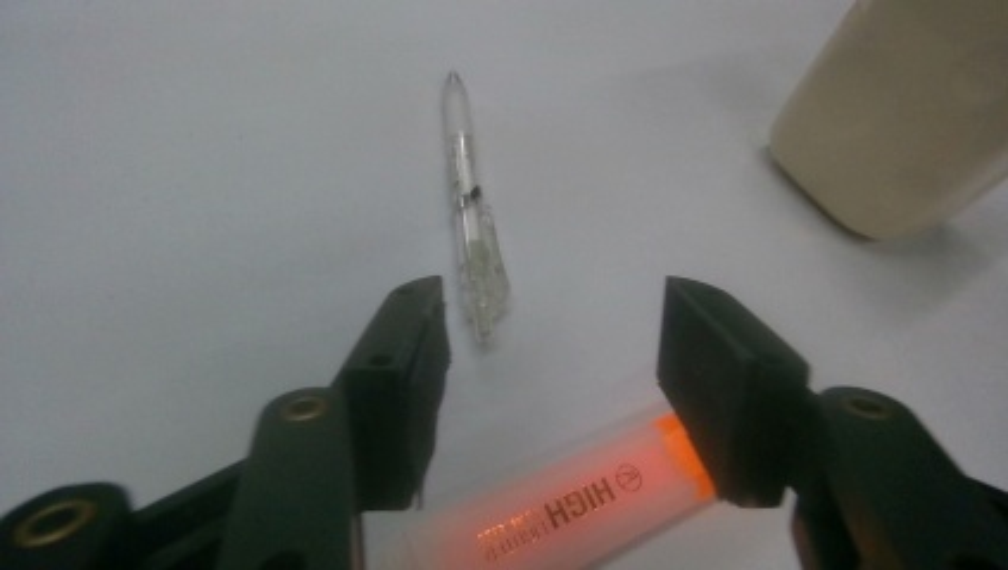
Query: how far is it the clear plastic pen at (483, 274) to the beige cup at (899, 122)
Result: around 173 millimeters
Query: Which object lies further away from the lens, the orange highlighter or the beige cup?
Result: the beige cup
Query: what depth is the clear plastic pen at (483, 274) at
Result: around 176 millimeters
